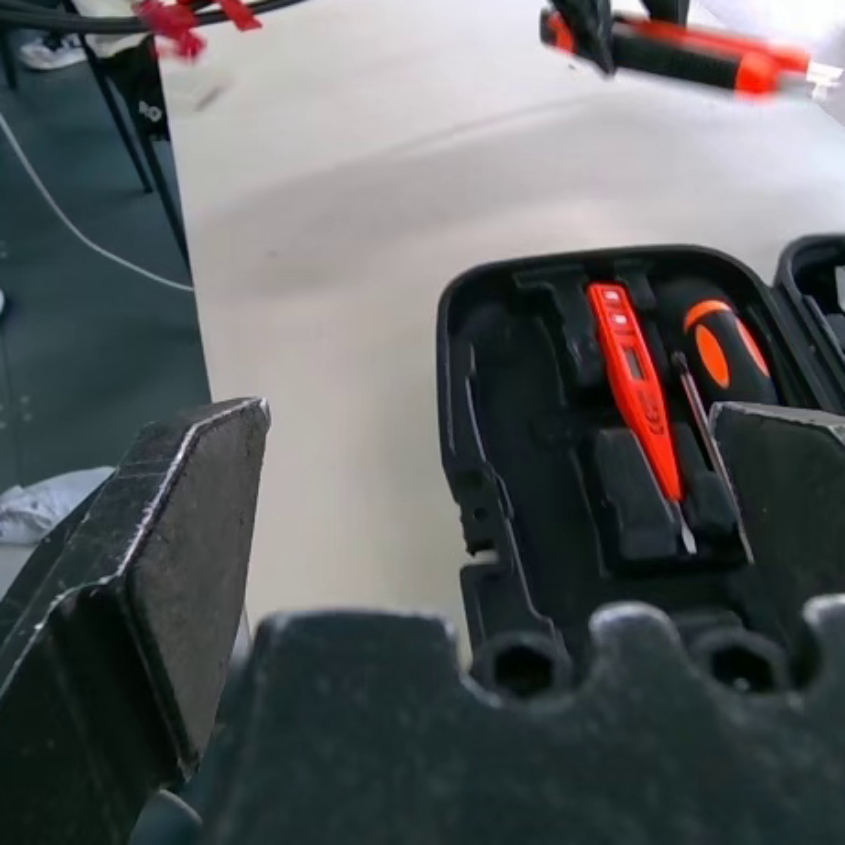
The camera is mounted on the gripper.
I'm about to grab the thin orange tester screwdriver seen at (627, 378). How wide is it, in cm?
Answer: 1.9 centimetres.
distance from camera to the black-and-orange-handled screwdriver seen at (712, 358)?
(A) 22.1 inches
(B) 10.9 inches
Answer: B
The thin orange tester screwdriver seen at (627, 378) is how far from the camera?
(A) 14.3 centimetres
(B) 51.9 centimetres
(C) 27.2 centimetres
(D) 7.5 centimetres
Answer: C
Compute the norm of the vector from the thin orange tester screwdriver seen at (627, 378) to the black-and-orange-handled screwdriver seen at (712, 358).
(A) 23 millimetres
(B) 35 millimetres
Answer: B
